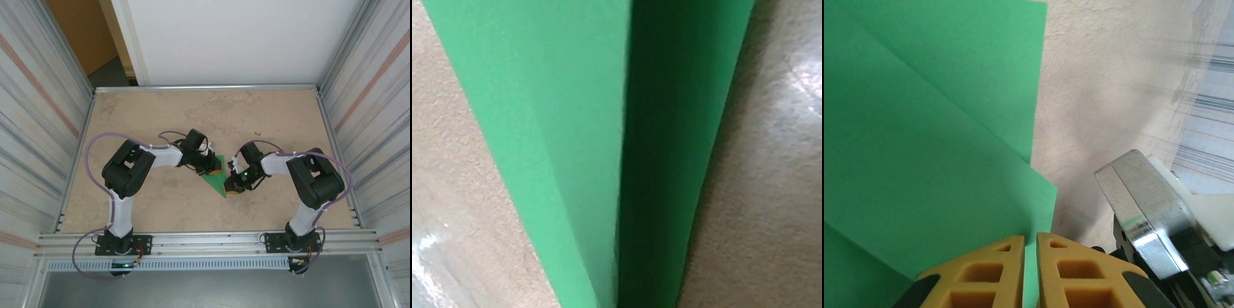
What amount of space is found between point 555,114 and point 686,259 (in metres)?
0.029

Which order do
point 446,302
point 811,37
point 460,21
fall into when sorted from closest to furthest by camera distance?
point 811,37
point 460,21
point 446,302

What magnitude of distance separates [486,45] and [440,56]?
0.025m

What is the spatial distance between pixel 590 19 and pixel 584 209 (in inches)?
1.24

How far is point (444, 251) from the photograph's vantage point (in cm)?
16.6

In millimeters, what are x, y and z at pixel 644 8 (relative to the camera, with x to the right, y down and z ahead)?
(3, -16, 60)

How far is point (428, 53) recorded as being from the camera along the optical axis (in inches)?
4.55

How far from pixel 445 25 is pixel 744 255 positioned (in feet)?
0.230

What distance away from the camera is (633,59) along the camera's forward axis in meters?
0.064

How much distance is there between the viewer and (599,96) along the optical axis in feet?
0.237

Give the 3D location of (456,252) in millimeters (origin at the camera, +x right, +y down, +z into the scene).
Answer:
(-47, 29, 157)

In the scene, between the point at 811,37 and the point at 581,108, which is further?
the point at 581,108

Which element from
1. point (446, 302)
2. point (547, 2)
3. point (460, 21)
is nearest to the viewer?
point (547, 2)

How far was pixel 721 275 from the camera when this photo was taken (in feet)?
0.233

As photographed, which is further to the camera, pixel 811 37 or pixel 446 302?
pixel 446 302

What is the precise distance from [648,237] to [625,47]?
28 mm

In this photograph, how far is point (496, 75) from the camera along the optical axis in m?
0.093

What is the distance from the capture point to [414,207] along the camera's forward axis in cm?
17.2

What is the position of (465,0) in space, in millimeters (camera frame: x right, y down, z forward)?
(-26, -26, 91)

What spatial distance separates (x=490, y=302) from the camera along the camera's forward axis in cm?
15.1

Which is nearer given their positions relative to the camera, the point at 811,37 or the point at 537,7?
the point at 811,37

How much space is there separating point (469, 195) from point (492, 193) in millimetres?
14

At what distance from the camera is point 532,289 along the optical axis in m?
0.123
